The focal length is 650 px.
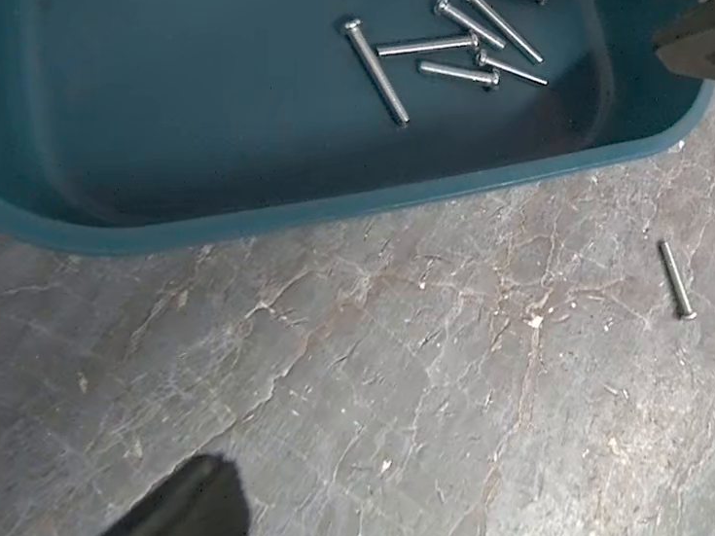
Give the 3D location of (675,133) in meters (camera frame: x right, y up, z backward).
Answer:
(0.107, 0.041, -0.201)

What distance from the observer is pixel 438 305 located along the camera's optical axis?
25.1cm

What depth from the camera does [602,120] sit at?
266 mm

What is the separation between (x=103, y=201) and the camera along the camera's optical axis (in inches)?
9.27

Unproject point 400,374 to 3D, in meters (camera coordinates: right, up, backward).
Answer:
(0.017, -0.034, -0.245)

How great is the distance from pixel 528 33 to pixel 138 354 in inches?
7.16

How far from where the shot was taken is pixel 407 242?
251 mm

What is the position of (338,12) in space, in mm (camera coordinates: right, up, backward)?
(-8, 94, -255)

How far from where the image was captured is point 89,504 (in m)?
0.229

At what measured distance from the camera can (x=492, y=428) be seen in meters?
0.247

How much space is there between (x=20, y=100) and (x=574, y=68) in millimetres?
201

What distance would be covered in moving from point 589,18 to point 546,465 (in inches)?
7.02

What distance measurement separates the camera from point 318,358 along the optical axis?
0.242 metres

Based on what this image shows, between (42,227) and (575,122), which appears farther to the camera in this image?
(575,122)

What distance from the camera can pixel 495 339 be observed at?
25.2 centimetres

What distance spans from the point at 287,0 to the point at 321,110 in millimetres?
43

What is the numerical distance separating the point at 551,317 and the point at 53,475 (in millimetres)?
162

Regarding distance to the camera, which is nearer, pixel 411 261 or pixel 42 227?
pixel 42 227

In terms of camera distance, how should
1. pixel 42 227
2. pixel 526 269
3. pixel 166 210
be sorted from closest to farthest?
pixel 42 227 < pixel 166 210 < pixel 526 269

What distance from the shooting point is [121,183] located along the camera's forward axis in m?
0.236

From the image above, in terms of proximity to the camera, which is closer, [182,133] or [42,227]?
[42,227]

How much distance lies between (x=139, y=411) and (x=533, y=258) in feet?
0.457

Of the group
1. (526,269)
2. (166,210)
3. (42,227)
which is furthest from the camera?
(526,269)
